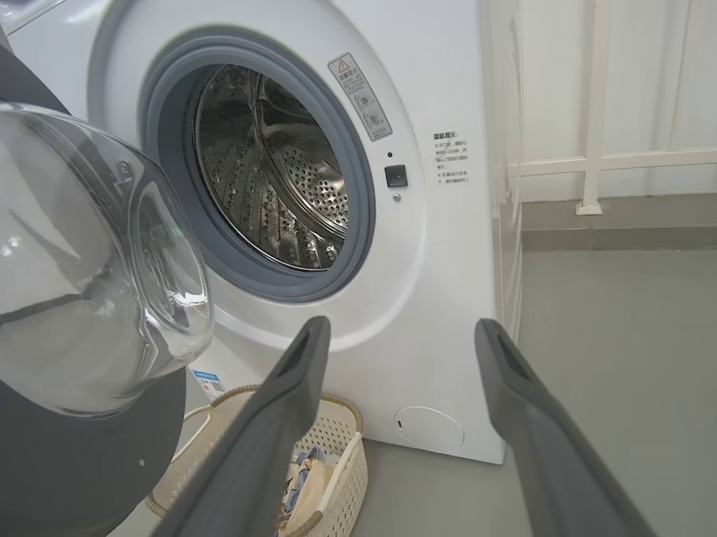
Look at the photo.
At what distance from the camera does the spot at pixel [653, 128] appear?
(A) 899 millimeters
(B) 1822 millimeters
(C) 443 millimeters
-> (A) 899 millimeters
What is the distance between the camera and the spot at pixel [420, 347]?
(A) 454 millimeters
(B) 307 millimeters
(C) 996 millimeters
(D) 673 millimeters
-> (A) 454 millimeters
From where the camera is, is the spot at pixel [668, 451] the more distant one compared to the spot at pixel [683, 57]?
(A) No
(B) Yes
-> (A) No
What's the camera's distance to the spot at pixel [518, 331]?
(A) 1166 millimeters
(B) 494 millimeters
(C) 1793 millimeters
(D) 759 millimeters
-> (D) 759 millimeters
